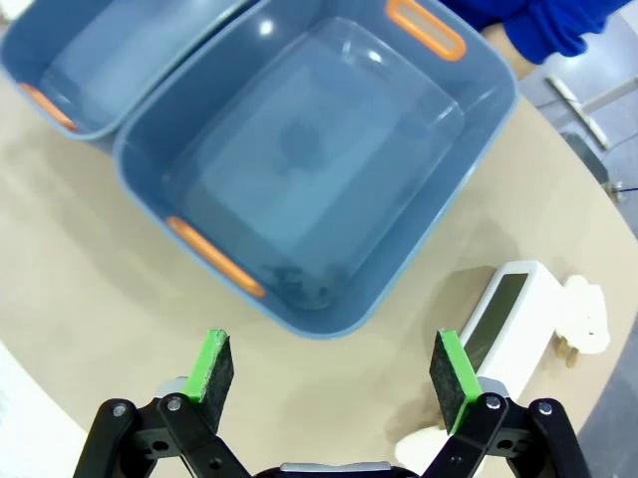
distance camera to the spot at pixel (529, 126) (millimeters):
359
dist the spot at pixel (341, 235) to the spot at pixel (529, 126) (millimeters):
267
the spot at pixel (45, 190) depth from viewpoint (millimeters):
283
the spot at pixel (259, 219) to the spot at pixel (153, 356) dist (millimeters):
156
3D dist the spot at pixel (43, 126) to the spot at pixel (45, 190) (millimeters):
73
sensor-to-spot at pixel (153, 356) distance (millimeters):
288
camera-to-spot at pixel (43, 126) distance (millimeters):
286
